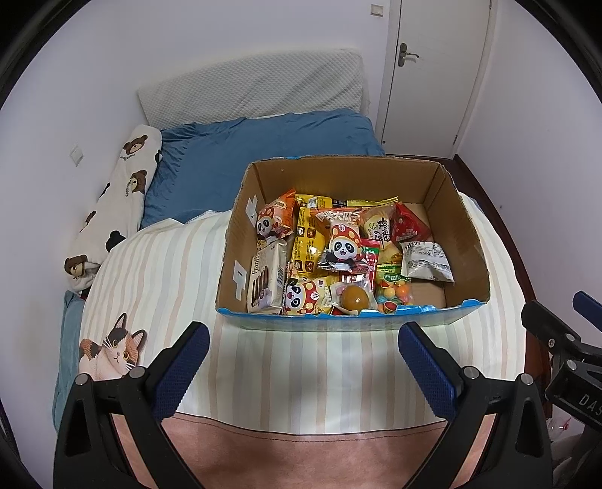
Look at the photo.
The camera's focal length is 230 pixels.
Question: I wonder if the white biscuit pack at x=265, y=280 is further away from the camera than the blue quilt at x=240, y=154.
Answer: No.

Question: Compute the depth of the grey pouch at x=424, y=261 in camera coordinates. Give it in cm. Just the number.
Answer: 31.0

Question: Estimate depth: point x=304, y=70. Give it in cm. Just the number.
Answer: 112.0

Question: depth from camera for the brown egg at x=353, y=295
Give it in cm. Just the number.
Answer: 30.8

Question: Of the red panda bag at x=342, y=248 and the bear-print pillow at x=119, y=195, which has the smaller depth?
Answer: red panda bag

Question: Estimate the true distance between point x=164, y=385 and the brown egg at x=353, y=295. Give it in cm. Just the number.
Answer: 27.2

